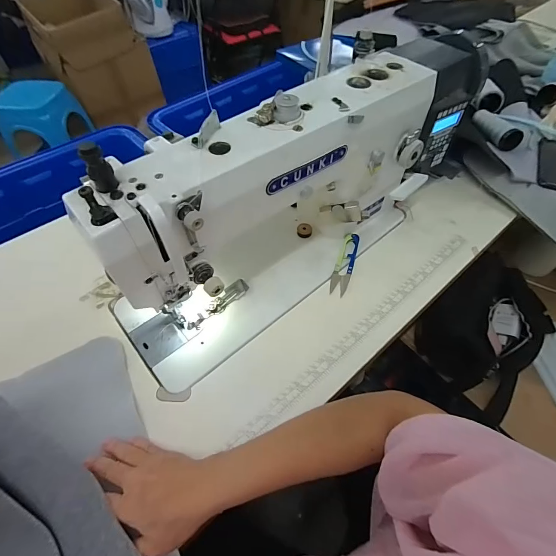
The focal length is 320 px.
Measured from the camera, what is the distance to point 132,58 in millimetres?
1636

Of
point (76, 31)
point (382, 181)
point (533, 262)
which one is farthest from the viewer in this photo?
point (76, 31)

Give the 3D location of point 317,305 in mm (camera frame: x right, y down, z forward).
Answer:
(56, 39, 458)

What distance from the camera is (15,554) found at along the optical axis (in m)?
0.283

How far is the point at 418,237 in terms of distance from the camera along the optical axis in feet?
1.763

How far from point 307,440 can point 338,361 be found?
0.127 metres

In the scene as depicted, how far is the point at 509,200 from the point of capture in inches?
21.60

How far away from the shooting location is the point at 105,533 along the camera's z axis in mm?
280

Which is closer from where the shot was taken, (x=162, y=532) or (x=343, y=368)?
(x=162, y=532)

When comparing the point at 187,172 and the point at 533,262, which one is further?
the point at 533,262

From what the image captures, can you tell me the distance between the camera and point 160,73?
5.870 ft

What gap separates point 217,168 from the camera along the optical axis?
0.293 metres

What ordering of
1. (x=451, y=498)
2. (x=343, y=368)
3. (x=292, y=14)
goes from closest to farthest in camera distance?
(x=451, y=498), (x=343, y=368), (x=292, y=14)

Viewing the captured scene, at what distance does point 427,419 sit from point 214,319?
283mm

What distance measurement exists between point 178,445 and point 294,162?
338 millimetres

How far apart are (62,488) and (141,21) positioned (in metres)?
2.045

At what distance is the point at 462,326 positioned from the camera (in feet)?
1.699

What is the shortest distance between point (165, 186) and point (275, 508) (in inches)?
34.24

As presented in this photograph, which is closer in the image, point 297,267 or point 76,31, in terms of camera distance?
point 297,267

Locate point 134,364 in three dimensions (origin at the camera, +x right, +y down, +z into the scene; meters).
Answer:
(-0.179, 0.108, 0.403)

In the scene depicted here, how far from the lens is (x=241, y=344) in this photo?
421mm

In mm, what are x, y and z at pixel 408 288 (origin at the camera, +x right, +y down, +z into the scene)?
(190, 15, 469)

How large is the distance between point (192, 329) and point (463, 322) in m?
0.419
